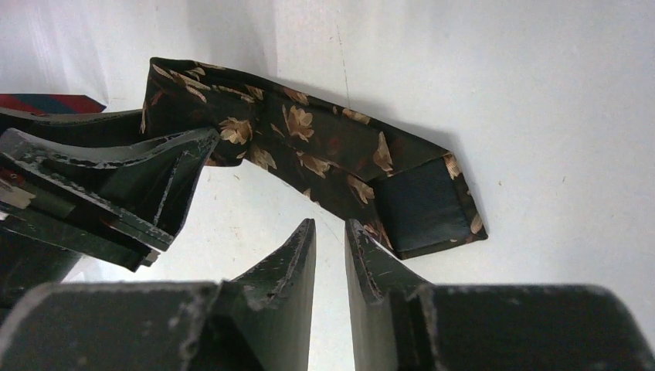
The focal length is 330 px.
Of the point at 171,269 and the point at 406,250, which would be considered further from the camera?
the point at 171,269

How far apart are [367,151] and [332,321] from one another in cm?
15.3

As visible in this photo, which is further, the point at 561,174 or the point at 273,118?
the point at 273,118

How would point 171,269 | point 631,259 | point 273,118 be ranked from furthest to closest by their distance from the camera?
point 171,269 > point 273,118 > point 631,259

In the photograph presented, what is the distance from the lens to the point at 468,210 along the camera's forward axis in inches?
7.74

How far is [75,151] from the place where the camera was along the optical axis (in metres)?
0.14

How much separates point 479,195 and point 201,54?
0.25 m

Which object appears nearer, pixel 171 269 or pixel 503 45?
pixel 503 45

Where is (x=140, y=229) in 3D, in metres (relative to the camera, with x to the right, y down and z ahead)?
(-0.103, 0.024, 0.179)

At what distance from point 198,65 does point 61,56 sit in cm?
29.0

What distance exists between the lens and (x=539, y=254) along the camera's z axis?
0.19 metres

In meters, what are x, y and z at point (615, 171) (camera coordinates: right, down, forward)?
(0.142, -0.007, 0.164)

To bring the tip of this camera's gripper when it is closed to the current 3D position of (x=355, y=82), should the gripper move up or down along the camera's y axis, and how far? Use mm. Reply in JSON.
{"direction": "up", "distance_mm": 87}

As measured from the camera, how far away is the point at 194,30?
28.1 centimetres

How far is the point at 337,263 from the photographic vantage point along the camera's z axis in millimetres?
263

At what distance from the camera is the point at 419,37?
19.5cm

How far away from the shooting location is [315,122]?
0.23 m

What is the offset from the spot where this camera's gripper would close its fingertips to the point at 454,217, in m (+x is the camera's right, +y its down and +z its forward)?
(0.076, 0.001, 0.051)

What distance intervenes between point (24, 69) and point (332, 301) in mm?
517

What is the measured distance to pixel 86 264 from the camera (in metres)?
0.49

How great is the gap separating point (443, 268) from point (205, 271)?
248 mm

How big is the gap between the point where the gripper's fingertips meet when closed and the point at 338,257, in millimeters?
118

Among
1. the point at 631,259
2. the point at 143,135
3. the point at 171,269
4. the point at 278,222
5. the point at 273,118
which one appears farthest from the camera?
the point at 171,269

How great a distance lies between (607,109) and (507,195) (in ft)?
0.20

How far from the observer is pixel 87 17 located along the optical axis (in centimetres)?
35.1

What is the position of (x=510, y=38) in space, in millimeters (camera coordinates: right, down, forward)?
(94, -78, 173)

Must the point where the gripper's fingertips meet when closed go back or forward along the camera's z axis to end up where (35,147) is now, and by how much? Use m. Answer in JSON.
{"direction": "back", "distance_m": 0.026}
